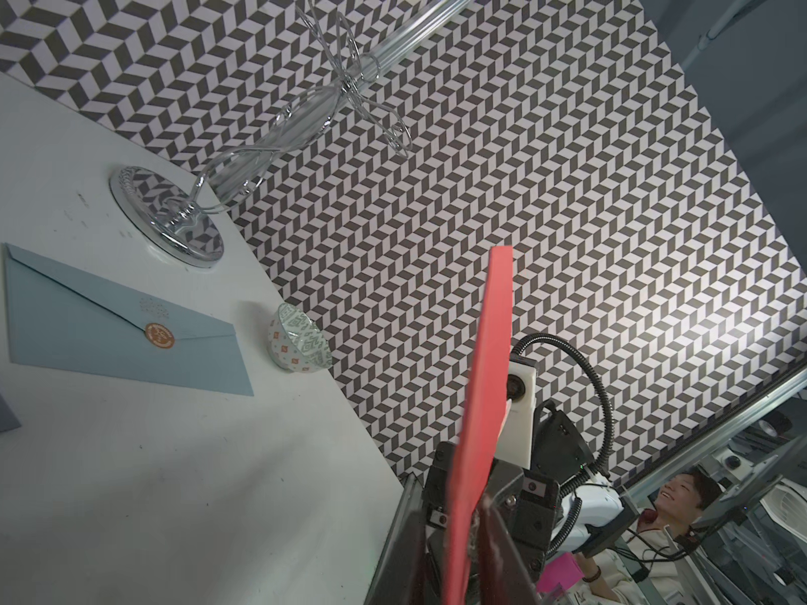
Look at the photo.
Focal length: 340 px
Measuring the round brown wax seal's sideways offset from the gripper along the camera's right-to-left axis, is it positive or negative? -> positive
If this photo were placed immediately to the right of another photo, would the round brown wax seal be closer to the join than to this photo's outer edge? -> yes
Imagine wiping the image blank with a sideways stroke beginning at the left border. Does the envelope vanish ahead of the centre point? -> yes
